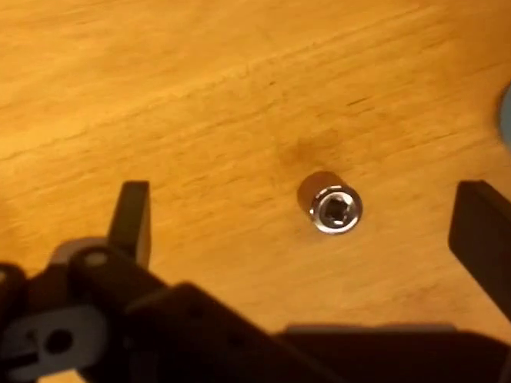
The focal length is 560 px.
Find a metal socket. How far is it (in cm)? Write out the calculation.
Pixel: (330, 204)
Opposite edges: (305, 179), (353, 227)
Apparent size = √((353 - 305)² + (227 - 179)²) = 68 px
Actual size ≈ 3.5 cm
Depth = focal length × actual size / apparent size = 560 × 3.5 / 68 = 28.8 cm
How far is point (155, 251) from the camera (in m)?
0.306
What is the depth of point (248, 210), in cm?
30.5
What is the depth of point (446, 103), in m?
0.301
